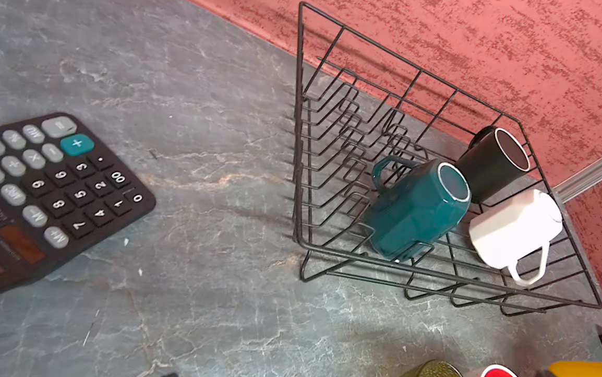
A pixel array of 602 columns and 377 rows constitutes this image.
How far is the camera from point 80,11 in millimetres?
452

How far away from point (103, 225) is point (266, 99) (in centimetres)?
26.7

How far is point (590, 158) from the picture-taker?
0.767 meters

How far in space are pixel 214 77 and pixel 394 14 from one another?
29.9cm

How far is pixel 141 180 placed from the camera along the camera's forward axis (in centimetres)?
37.3

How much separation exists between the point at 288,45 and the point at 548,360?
24.81 inches

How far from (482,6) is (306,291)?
0.492 metres

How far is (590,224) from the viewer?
2.544ft

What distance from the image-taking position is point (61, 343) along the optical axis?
283 millimetres

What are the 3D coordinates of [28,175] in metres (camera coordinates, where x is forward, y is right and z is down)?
(0.313, -0.208, -0.009)

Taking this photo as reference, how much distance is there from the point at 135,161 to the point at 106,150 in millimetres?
27

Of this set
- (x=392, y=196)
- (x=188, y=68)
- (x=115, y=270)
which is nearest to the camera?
(x=115, y=270)

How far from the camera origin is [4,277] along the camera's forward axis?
0.266 metres

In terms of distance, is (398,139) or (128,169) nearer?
(128,169)

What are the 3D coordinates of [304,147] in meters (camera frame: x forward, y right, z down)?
(0.497, 0.010, -0.053)

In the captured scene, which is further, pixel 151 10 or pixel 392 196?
pixel 151 10

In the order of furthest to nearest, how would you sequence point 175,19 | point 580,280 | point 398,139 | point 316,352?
point 580,280, point 398,139, point 175,19, point 316,352

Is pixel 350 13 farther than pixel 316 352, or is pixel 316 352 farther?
pixel 350 13

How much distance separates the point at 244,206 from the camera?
40.7 cm

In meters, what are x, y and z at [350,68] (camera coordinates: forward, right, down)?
(0.642, 0.096, -0.206)

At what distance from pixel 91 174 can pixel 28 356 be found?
136 mm

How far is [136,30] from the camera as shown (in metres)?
0.476

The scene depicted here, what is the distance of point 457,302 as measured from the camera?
0.469 metres
